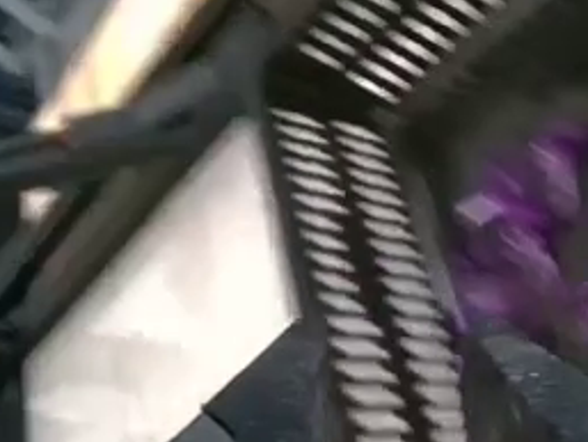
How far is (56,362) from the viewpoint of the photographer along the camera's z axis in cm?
46.9

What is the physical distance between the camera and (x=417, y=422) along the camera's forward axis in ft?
0.64

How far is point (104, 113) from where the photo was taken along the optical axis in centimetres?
35.7

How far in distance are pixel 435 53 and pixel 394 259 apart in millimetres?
72

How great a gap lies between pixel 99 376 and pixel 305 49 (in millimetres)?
248

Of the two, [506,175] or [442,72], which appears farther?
[442,72]

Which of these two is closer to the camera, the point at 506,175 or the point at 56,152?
the point at 506,175

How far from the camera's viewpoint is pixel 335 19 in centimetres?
23.9

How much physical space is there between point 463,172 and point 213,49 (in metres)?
0.17

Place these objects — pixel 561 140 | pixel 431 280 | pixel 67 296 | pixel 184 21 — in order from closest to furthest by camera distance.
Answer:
pixel 561 140 → pixel 431 280 → pixel 184 21 → pixel 67 296

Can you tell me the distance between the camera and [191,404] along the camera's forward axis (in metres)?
0.34

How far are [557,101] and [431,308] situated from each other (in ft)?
0.23

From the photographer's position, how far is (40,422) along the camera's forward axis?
46.6 centimetres

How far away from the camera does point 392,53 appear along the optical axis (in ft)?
0.82

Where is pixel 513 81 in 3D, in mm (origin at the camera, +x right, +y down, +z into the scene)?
(69, -43, 229)

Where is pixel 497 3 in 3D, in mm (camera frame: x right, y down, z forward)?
(64, -68, 232)

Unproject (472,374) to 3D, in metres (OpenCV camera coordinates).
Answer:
(0.023, 0.020, 0.096)

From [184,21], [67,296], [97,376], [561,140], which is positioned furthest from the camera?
[67,296]

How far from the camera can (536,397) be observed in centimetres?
7.8

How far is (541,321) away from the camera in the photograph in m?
0.20

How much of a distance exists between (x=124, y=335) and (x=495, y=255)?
24.3cm

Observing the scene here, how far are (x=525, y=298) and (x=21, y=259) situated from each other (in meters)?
0.37

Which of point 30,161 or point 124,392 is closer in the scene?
point 30,161
